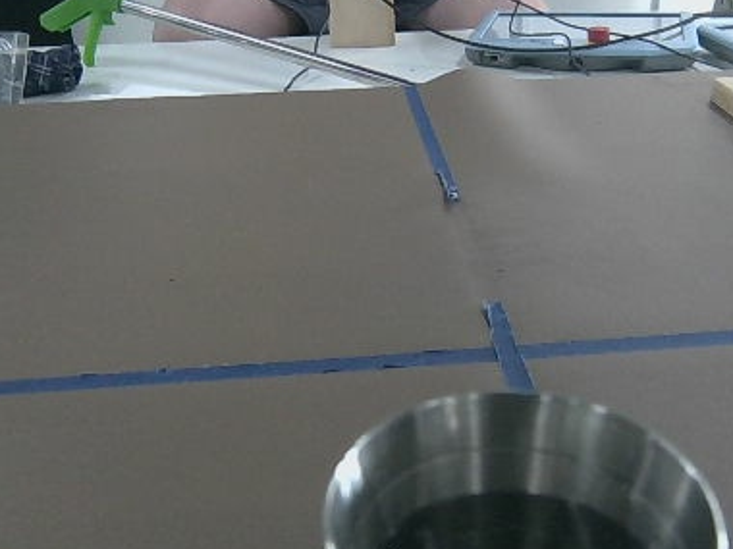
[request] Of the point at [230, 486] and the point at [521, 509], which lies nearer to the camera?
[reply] point at [521, 509]
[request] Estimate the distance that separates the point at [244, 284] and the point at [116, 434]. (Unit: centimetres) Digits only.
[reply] 11.6
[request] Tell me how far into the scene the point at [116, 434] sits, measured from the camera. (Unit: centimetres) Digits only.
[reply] 32.2
